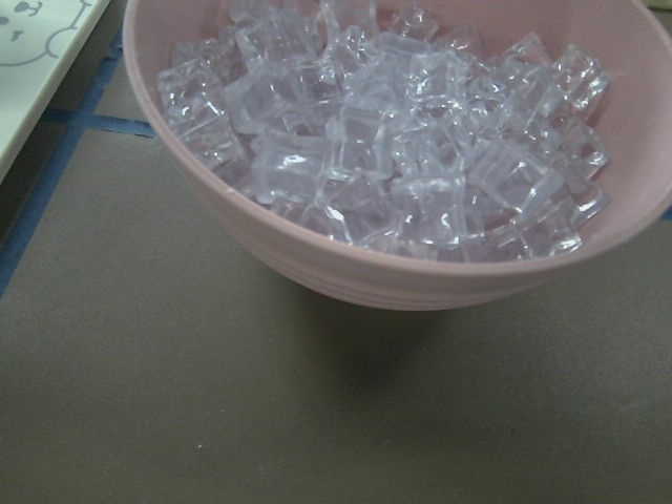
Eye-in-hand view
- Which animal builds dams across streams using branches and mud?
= The beaver
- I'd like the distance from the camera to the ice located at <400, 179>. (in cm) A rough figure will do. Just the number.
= 18
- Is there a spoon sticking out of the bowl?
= No, there is no spoon in the bowl.
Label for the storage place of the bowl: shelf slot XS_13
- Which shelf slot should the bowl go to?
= XS_13
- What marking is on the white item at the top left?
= A grey cartoon animal drawing
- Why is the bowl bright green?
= It isn't green; it's pink.
